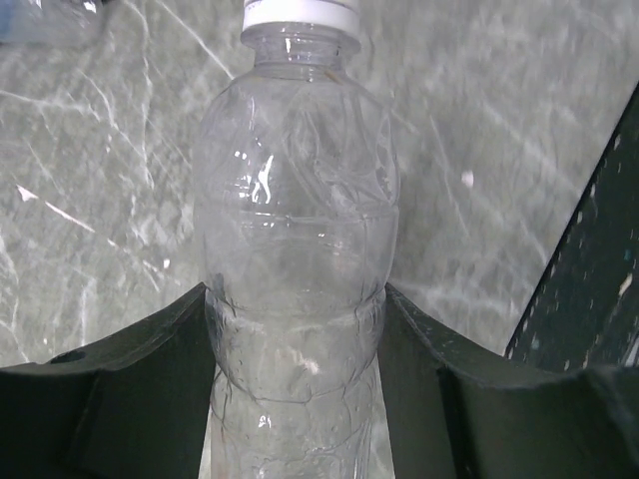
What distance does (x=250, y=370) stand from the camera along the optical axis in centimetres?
9.8

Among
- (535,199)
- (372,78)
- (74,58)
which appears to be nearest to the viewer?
(535,199)

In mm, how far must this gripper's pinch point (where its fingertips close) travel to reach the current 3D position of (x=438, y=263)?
158

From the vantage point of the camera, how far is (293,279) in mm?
92

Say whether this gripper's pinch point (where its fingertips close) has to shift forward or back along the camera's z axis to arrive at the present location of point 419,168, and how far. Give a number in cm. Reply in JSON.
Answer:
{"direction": "forward", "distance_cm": 14.1}

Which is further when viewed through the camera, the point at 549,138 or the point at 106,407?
the point at 549,138

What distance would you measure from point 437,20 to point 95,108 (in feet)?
1.008

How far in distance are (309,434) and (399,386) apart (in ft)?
0.091

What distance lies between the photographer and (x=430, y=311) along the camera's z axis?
274 millimetres

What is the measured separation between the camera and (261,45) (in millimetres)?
98

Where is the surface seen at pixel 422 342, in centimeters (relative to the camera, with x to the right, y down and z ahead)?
(2.3, 2.3, 8.7)

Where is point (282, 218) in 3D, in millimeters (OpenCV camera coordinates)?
(-8, -5, 89)

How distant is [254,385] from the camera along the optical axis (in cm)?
9.9

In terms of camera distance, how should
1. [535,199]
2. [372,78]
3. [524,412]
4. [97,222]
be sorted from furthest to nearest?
1. [97,222]
2. [372,78]
3. [535,199]
4. [524,412]

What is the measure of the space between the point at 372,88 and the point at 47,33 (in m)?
0.308

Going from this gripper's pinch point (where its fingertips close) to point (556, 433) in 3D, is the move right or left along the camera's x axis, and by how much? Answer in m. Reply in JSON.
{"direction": "right", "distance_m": 0.031}

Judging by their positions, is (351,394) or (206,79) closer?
(351,394)

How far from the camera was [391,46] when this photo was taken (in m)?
0.309

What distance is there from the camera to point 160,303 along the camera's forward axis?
0.314 meters

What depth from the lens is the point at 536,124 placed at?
0.916 feet

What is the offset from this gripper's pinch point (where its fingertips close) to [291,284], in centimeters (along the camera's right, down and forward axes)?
(-0.1, -0.8, -5.7)

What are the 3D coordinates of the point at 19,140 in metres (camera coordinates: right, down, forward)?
(-0.283, -0.097, 0.366)

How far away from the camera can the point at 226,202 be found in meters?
0.093

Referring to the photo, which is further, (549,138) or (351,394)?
(549,138)

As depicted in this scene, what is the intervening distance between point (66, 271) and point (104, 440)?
32.6cm

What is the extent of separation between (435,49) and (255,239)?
27.9 centimetres

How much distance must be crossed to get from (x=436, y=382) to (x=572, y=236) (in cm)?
24.8
